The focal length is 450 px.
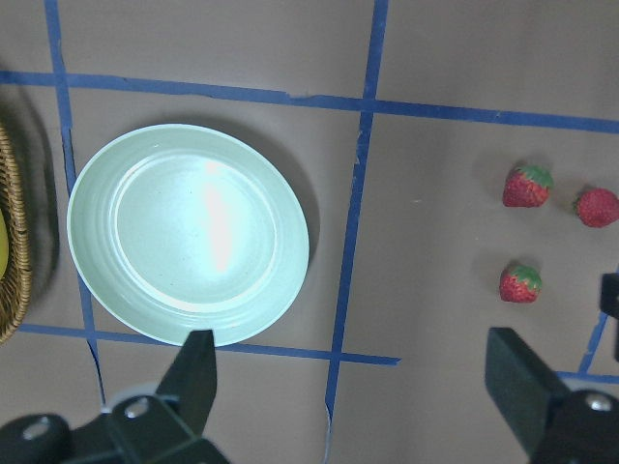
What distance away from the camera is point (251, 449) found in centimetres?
48.5

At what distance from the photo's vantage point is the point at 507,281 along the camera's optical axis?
0.38 m

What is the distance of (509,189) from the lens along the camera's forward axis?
35.0cm

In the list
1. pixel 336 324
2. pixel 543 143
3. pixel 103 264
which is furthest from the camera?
pixel 336 324

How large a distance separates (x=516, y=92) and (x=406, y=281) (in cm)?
17.7

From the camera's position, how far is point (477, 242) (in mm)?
386

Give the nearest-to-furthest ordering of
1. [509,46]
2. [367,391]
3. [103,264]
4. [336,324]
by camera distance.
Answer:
[509,46] < [103,264] < [336,324] < [367,391]

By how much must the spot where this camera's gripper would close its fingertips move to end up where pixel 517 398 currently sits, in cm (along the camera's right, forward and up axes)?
(4.3, -3.8, -0.7)

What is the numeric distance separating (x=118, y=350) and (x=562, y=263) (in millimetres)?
419

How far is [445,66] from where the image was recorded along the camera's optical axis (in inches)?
13.15

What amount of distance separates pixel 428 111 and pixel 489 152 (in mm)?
60

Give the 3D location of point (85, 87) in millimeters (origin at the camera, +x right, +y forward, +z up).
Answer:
(-179, 348, 111)

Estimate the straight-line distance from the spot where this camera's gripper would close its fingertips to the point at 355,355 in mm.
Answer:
288

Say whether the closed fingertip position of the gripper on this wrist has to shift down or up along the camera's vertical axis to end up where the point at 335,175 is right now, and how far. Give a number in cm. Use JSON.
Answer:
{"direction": "up", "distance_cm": 8.4}

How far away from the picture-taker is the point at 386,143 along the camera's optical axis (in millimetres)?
357

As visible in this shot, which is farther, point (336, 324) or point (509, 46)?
point (336, 324)

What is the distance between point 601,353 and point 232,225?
36.3cm

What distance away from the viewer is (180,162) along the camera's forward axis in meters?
0.36

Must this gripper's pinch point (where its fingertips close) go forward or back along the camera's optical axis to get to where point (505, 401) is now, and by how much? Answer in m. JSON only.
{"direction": "back", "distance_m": 0.030}

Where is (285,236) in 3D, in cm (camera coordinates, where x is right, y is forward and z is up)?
(-2.6, 37.6, -0.5)

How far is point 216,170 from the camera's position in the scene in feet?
1.19

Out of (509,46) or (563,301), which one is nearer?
(509,46)

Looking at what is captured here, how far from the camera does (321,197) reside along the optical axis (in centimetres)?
37.5

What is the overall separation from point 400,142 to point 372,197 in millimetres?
50

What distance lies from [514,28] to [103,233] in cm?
35.8

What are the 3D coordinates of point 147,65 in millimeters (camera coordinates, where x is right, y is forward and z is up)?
(-128, 340, 125)

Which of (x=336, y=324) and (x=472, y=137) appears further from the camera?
(x=336, y=324)
